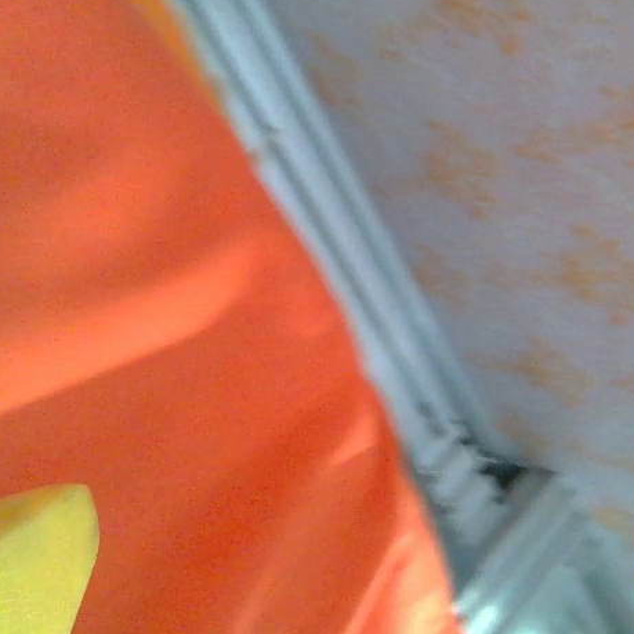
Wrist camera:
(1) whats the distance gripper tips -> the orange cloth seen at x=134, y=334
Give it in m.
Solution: About 0.103 m straight-line.
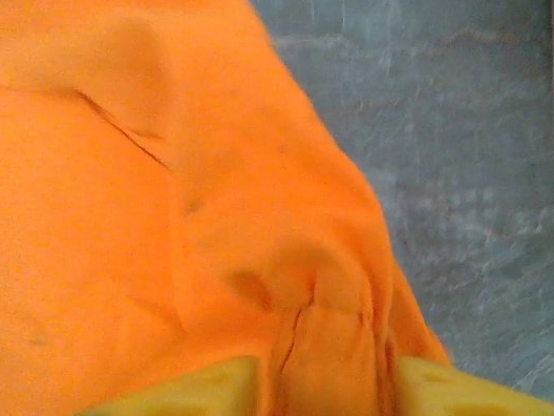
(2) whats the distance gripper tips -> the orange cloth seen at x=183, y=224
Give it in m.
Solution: About 0.088 m straight-line.
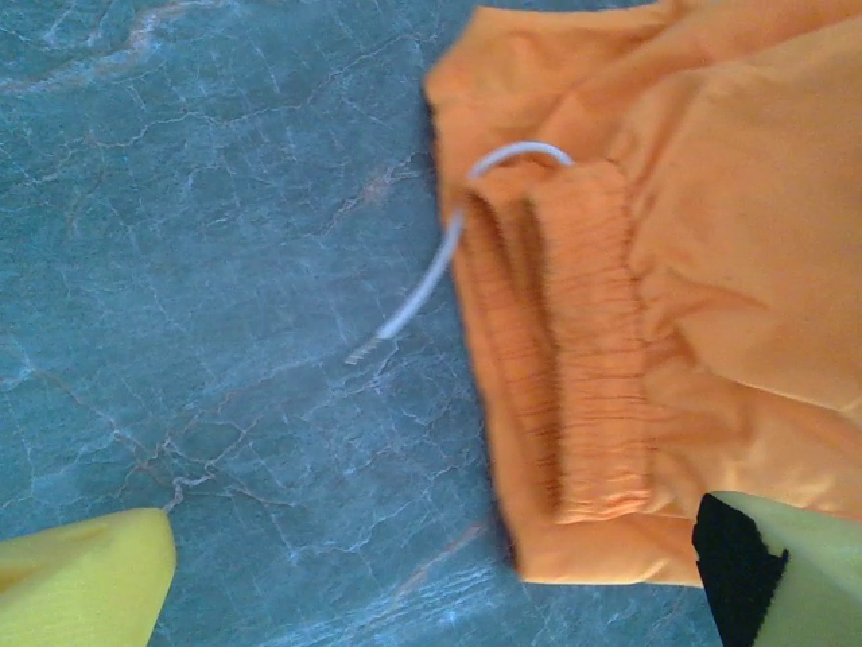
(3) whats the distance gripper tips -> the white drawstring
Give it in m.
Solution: About 0.164 m straight-line.
